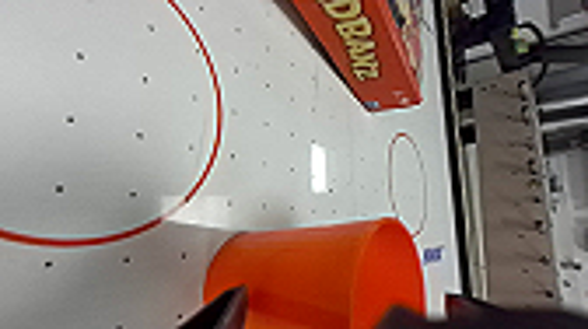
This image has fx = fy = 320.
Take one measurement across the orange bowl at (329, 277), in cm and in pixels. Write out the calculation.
Actual size ≈ 10.0 cm
Endpoints: (203, 291), (419, 268)
Size in pixels = √((419 − 203)² + (291 − 268)²) = 217 px
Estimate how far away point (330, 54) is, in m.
0.245
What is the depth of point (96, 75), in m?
0.124
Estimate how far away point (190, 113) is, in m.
0.154
